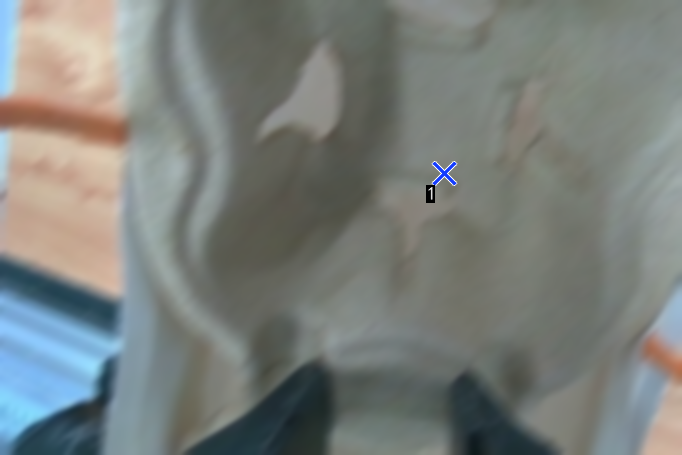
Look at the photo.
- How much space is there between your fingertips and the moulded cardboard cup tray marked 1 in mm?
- Right now, the moulded cardboard cup tray marked 1 is 49 millimetres from the gripper tips.
